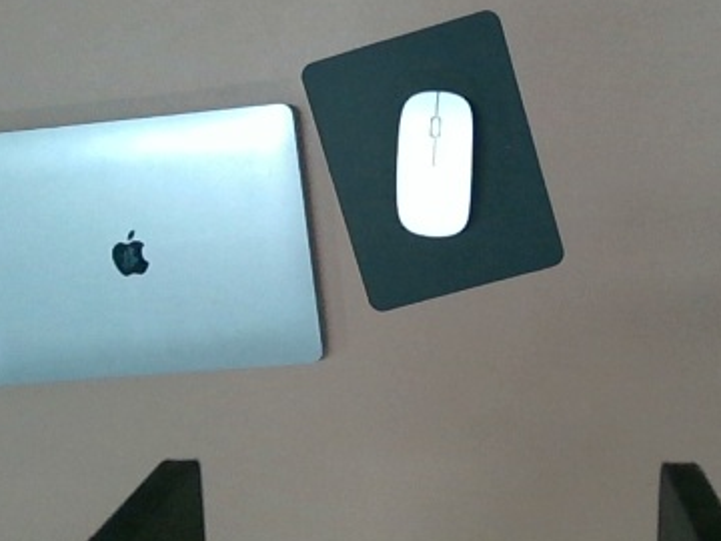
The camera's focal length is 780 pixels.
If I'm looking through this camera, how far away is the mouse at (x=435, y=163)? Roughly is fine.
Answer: 0.60 meters
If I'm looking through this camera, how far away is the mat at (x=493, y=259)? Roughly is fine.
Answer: 0.63 meters
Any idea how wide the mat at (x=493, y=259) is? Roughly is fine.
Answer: 0.16 meters
